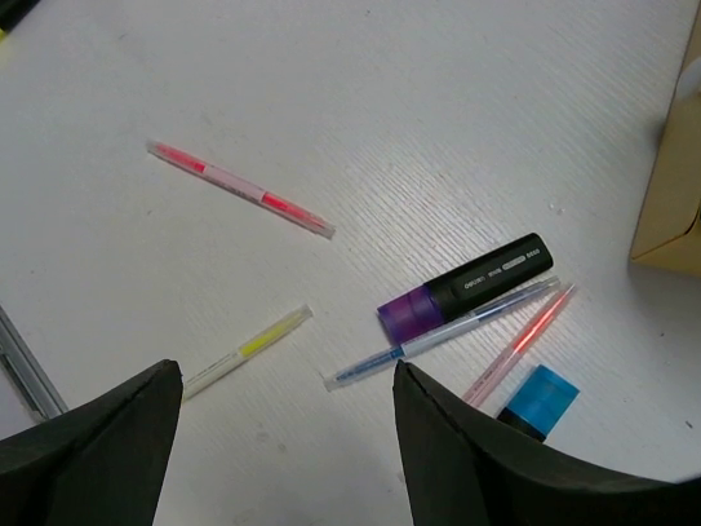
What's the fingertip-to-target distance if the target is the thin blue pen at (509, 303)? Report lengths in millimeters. 201 mm.
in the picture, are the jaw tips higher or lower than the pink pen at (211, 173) Lower.
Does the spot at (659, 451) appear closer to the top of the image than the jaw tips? No.
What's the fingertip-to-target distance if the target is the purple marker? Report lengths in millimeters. 177 mm.
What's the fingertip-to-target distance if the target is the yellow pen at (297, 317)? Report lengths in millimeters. 182 mm.
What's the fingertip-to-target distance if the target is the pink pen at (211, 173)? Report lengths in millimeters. 241 mm.
